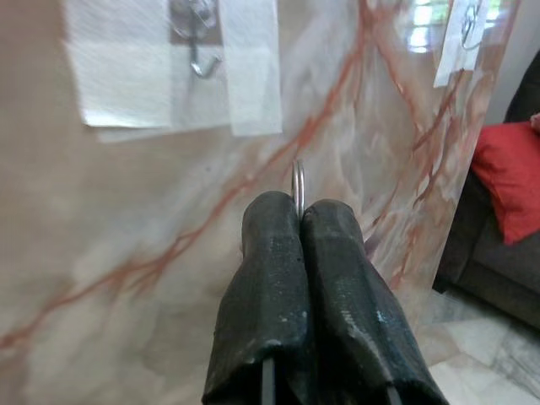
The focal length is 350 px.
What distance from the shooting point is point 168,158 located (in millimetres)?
154

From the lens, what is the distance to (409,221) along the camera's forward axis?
414 millimetres

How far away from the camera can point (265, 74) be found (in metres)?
0.175

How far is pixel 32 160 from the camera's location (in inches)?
4.60

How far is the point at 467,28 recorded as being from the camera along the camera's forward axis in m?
0.331

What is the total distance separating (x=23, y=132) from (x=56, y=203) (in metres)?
0.028

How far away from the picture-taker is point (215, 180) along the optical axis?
17.9cm

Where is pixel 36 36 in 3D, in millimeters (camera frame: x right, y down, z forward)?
(-72, -51, 105)

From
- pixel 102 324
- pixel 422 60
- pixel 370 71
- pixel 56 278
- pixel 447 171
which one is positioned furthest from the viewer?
pixel 447 171

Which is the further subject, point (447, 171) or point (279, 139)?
point (447, 171)

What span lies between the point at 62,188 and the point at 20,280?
0.127ft

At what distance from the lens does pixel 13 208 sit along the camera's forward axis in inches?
4.67

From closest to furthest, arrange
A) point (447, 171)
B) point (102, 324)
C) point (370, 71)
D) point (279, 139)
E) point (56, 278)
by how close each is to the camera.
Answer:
1. point (56, 278)
2. point (102, 324)
3. point (279, 139)
4. point (370, 71)
5. point (447, 171)

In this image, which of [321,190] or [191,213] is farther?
[321,190]

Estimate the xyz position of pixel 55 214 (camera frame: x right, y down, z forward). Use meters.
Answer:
(-0.081, 0.005, 0.129)

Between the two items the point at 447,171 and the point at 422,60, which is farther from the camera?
the point at 447,171

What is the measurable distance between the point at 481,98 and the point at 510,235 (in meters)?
0.751

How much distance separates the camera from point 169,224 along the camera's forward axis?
16.8 cm

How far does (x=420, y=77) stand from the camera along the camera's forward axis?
300 millimetres

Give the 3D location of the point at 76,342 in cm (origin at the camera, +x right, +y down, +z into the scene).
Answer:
(-8.9, 6.4, 15.6)

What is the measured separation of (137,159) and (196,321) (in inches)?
4.36

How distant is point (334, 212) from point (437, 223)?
471 mm

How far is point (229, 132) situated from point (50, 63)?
0.081 meters
